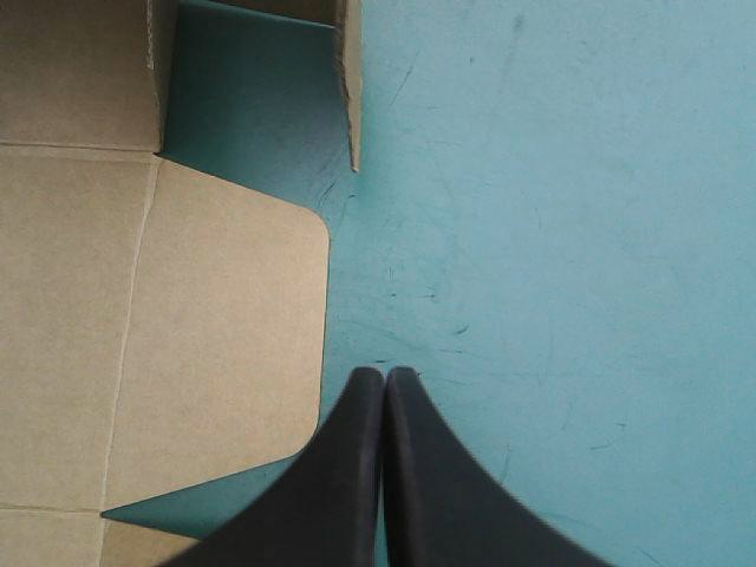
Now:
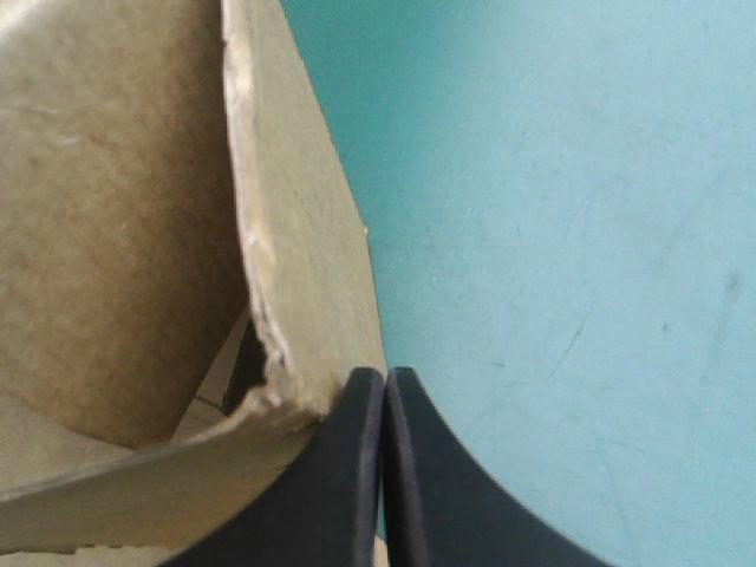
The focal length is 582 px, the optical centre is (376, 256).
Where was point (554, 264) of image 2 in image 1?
[388, 23]
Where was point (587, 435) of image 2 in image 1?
[419, 141]
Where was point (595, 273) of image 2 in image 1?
[419, 26]
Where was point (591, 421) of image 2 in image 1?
[421, 131]
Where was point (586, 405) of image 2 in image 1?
[417, 121]
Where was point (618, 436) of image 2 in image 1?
[440, 139]
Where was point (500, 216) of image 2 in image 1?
out of view
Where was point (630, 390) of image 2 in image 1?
[447, 107]
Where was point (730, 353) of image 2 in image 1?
[516, 72]
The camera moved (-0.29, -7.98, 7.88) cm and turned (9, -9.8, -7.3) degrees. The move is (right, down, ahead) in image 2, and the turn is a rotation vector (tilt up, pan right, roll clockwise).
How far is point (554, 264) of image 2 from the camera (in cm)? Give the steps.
Match in image 1: (388, 23)
Lens distortion: small
With the camera's turn undone = (388, 23) rotated by (-9, 9.8, 7.3) degrees = (509, 129)
Shift in y = 129 − 264 = -135 px
Pixels from centre = 129 − 256 = -127 px
Depth = (focal length × move down − pixels from centre × move ahead) ÷ shift = (582 × (-7.98) − (-127) × 7.88) ÷ (-135) = (-4644.36 − (-1000.76)) ÷ (-135) = -3643.6 ÷ (-135) = 27.0 cm
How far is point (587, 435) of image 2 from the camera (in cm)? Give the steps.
Match in image 1: (419, 141)
Lens distortion: small
With the camera's turn undone = (419, 141) rotated by (-9, 9.8, 7.3) degrees = (528, 245)
Shift in y = 245 − 435 = -190 px
Pixels from centre = 245 − 256 = -11 px
Depth = (focal length × move down − pixels from centre × move ahead) ÷ shift = (582 × (-7.98) − (-11) × 7.88) ÷ (-190) = (-4644.36 − (-86.68)) ÷ (-190) = -4557.68 ÷ (-190) = 24.0 cm
